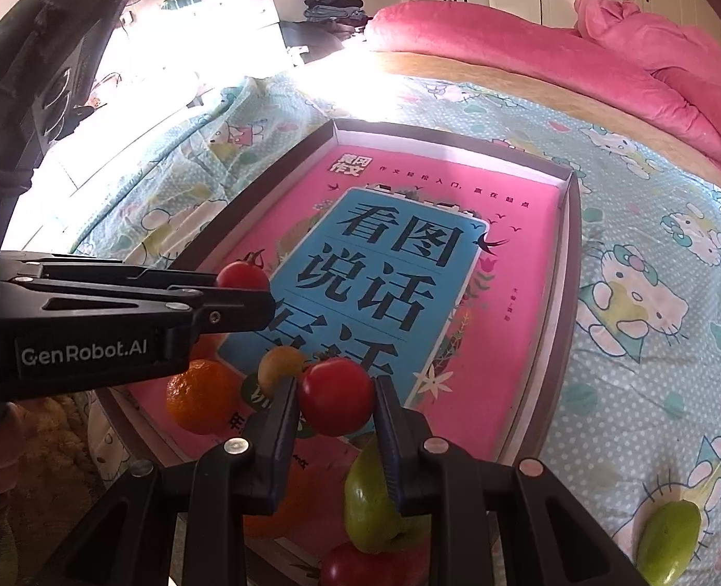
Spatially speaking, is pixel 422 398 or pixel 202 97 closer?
pixel 422 398

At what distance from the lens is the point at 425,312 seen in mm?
172

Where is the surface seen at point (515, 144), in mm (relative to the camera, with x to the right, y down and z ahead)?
(165, -156, 281)

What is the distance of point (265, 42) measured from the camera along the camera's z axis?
3.500 ft

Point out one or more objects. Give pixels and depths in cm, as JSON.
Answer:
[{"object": "red tomato", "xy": [359, 575], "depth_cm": 8.1}, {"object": "green fruit", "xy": [374, 508], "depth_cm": 8.7}, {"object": "small yellow fruit", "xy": [279, 363], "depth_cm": 14.1}]

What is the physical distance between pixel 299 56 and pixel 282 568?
5.737 ft

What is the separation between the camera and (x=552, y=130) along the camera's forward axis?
0.993 feet

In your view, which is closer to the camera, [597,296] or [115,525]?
[115,525]

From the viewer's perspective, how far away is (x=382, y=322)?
0.561 ft

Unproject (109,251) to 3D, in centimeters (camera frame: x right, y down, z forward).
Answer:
(-25.5, -4.5, 25.0)

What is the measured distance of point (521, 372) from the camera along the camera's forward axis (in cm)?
14.4

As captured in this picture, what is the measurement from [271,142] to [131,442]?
325 mm

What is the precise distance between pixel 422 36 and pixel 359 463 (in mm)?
783

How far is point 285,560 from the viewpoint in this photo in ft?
0.325

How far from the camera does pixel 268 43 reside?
1.082 m

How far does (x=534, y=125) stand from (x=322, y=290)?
1.099 feet

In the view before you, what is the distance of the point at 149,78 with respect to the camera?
2.622ft

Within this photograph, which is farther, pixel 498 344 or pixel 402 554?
pixel 498 344
